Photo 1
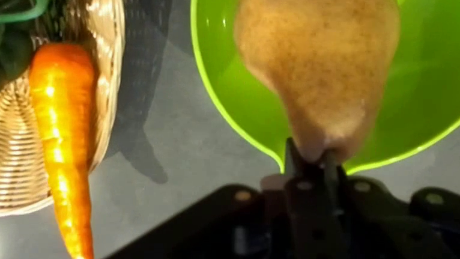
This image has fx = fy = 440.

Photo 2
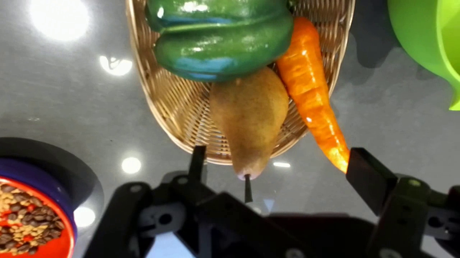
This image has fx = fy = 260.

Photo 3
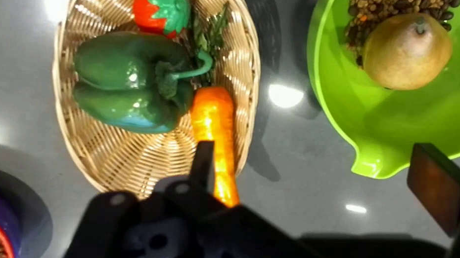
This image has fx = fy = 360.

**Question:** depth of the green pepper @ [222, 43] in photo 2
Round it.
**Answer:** around 0.15m

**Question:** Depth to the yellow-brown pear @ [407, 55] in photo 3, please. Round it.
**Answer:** around 0.26m

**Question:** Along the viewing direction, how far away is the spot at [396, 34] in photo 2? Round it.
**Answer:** around 0.23m

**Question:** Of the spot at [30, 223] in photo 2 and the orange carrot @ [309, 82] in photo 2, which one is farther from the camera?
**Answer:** the spot at [30, 223] in photo 2

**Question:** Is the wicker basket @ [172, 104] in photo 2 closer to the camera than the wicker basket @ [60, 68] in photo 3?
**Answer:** yes

